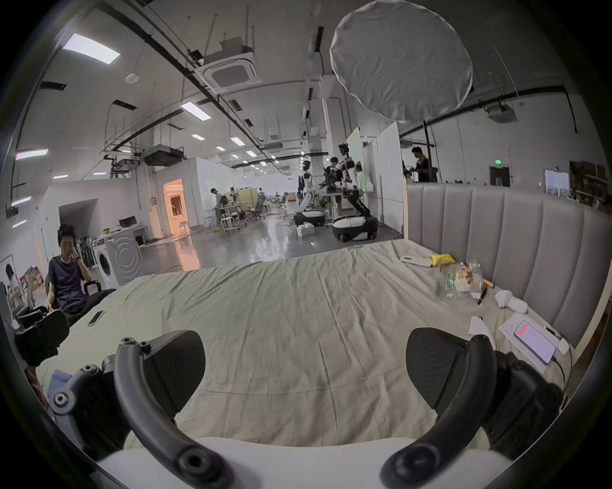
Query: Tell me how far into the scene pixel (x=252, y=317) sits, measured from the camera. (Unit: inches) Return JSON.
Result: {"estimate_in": 20.7}
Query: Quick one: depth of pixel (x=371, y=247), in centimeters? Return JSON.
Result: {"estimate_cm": 100.2}
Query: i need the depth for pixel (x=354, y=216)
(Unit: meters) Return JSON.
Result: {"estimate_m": 2.734}
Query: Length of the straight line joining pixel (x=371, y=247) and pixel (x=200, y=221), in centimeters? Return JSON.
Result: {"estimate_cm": 702.1}
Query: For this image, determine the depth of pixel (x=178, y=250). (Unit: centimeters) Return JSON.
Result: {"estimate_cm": 396.8}
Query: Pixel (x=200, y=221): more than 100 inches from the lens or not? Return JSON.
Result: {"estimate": true}
